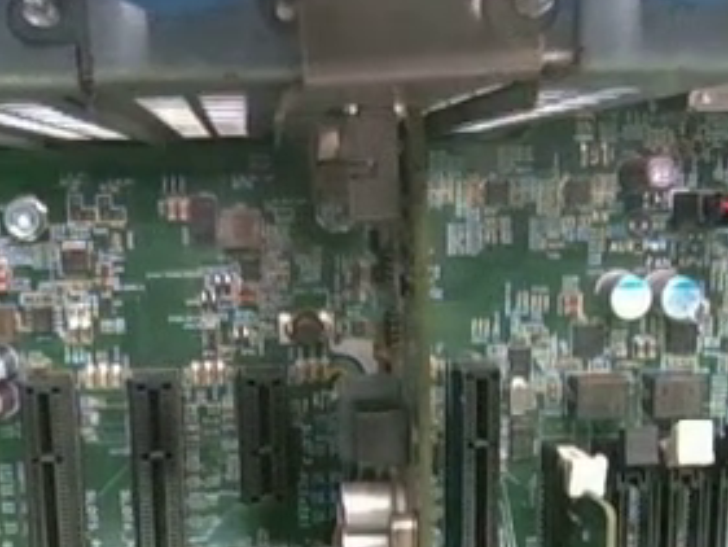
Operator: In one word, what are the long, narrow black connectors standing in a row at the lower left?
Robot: Slots
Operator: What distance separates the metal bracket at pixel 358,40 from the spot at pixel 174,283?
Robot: 0.115 metres
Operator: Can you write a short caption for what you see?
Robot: A close view of green electronics with black slots, small components and a metal frame across the top.
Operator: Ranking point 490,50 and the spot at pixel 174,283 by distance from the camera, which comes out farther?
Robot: The spot at pixel 174,283
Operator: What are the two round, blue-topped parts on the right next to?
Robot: They are next to each other on the green circuit board.
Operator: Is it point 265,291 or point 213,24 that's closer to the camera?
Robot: Point 213,24
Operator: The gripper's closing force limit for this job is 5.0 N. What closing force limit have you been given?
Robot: 5.0 N
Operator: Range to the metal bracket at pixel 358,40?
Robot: 0.087 metres
